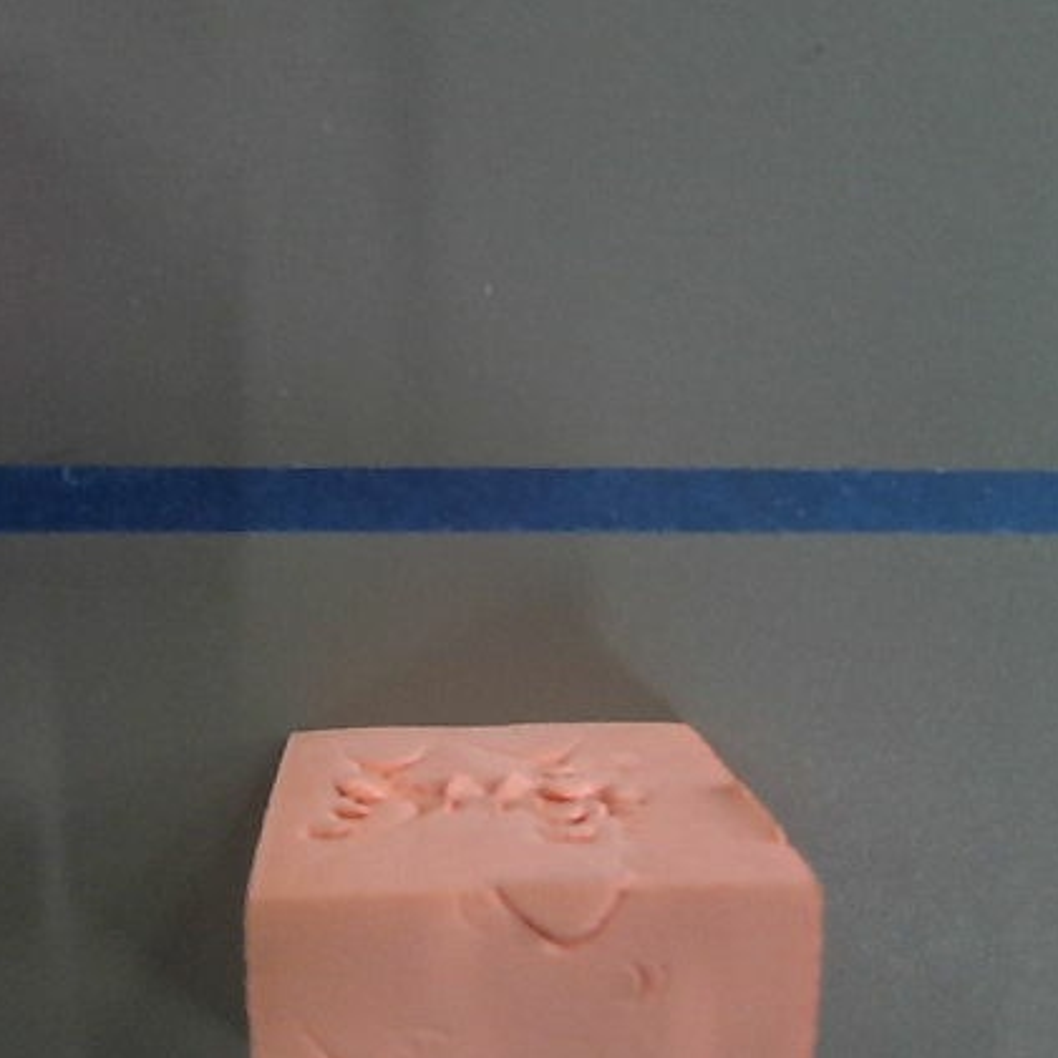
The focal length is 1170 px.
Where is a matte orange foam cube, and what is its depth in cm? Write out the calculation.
Position in the image: (532, 940)
Edge pixels: (248, 944), (819, 944)
Size in pixels = 819 - 248 = 571 px
Real size ~ 6.1 cm
Distance = focal length * real size / size in pixels = 1170 * 6.1 / 571 = 12.5 cm
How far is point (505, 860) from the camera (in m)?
0.130
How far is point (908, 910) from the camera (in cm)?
19.3
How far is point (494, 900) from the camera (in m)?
0.123
